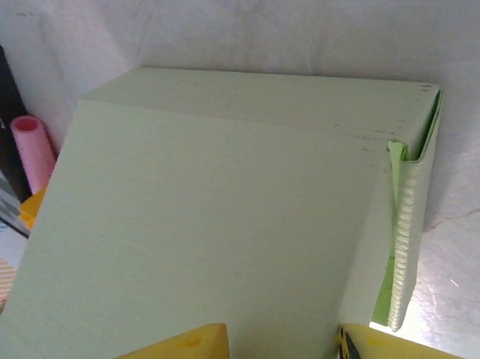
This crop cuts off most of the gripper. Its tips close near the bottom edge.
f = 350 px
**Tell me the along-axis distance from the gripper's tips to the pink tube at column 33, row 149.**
21.7 centimeters

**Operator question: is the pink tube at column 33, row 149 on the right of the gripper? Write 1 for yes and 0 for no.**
0

